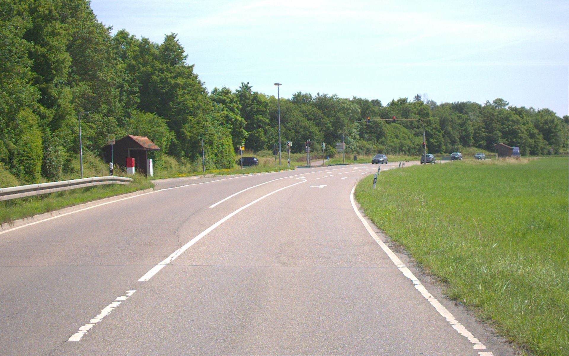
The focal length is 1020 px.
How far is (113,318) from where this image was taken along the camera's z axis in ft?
31.3

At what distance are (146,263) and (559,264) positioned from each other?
5.72m

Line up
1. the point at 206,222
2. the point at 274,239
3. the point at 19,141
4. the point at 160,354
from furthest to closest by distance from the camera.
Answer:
the point at 19,141 > the point at 206,222 > the point at 274,239 > the point at 160,354

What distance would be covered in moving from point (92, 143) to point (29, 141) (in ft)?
39.9

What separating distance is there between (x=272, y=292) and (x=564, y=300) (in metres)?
3.49

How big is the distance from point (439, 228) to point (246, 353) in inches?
480

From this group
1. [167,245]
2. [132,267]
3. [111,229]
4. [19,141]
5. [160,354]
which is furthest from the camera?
[19,141]

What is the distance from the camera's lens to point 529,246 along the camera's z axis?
1668cm

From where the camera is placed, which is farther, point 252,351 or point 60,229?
point 60,229

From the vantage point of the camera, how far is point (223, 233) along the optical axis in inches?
814

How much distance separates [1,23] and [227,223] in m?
22.5

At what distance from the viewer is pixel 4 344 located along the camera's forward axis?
8247 mm

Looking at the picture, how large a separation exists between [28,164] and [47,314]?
3992 cm

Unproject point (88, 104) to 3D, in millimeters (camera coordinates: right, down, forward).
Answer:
(-12603, -4525, 66036)

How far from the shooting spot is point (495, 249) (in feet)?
51.4

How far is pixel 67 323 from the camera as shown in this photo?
926 cm

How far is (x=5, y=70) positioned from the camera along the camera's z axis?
41515 millimetres

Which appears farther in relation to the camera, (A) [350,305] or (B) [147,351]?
(A) [350,305]

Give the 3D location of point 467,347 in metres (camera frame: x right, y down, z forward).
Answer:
(1.50, 1.39, 8.23)

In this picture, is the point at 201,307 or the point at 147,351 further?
the point at 201,307

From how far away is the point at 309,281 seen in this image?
41.1 feet

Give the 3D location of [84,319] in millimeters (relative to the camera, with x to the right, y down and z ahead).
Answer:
(-1870, 1353, 9579)

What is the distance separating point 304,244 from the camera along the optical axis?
18.0m
